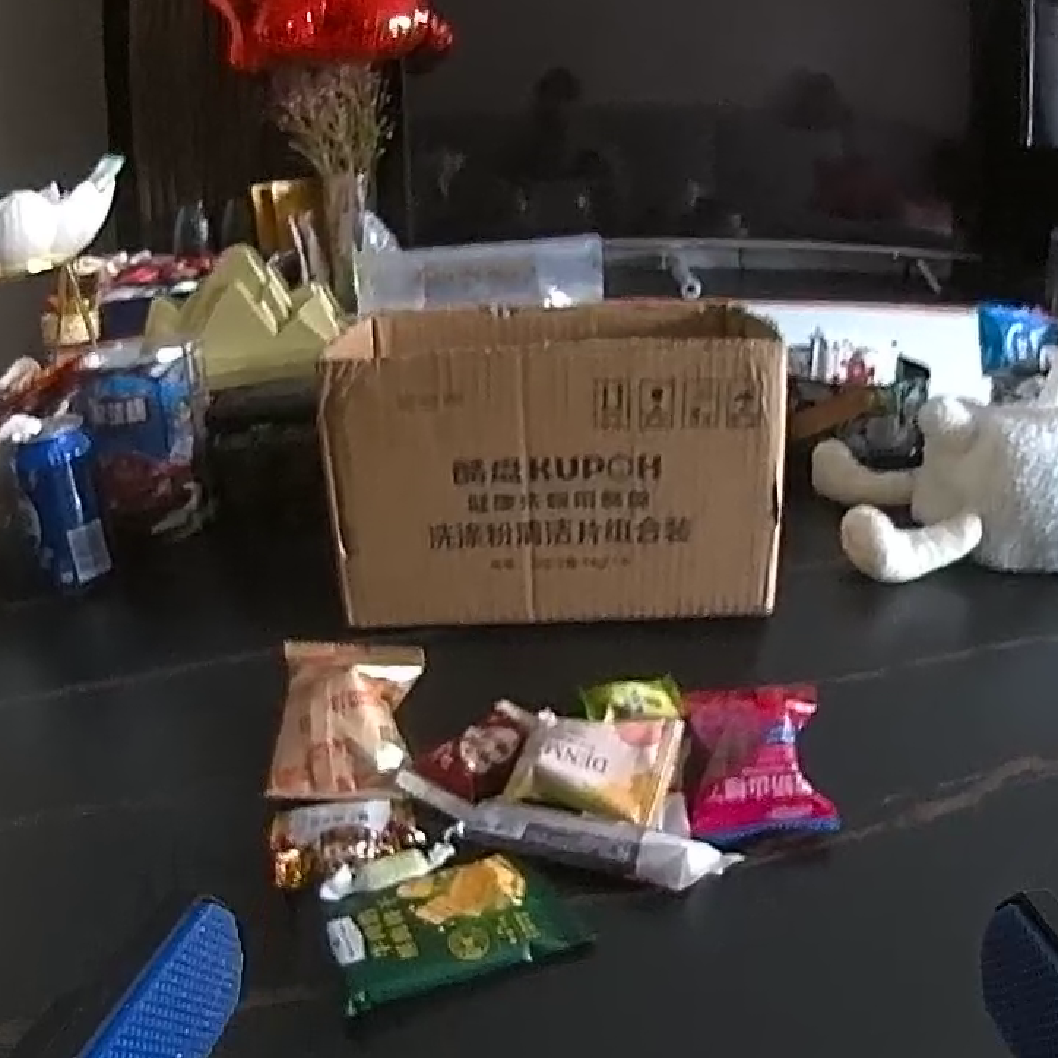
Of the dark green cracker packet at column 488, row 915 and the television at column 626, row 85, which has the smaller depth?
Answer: Closer: the dark green cracker packet
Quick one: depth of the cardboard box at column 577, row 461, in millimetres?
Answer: 432 mm from the camera.
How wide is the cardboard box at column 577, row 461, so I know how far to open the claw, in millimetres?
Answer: Roughly 227 mm.
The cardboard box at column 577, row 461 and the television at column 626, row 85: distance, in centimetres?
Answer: That's roughly 152.5 cm.
